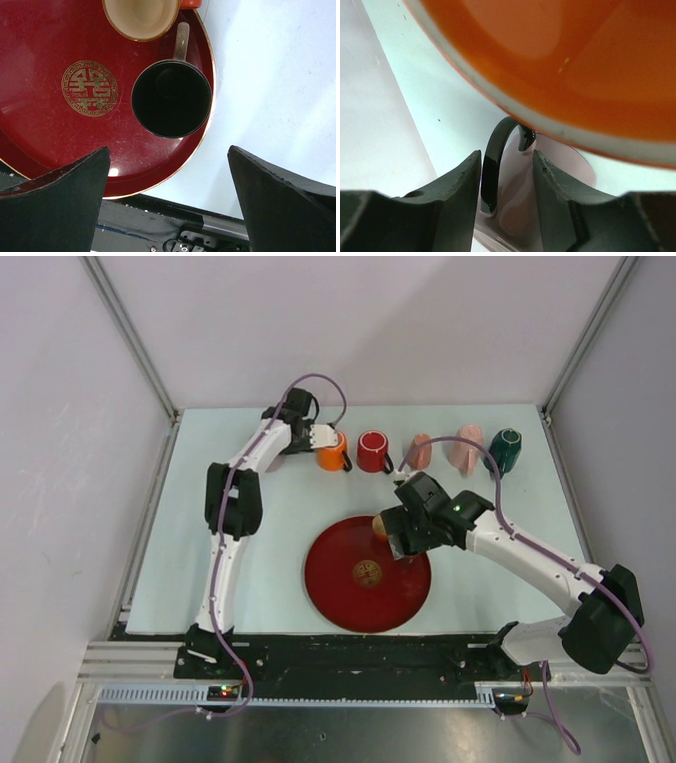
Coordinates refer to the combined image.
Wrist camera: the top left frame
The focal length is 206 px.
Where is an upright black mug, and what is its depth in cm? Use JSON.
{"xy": [172, 98], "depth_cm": 24.1}
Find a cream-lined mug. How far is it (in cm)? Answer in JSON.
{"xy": [140, 18], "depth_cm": 18.4}
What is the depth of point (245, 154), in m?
0.12
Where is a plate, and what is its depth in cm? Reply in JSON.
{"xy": [47, 120], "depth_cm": 27.0}
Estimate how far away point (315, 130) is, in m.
0.27
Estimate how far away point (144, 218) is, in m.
0.33
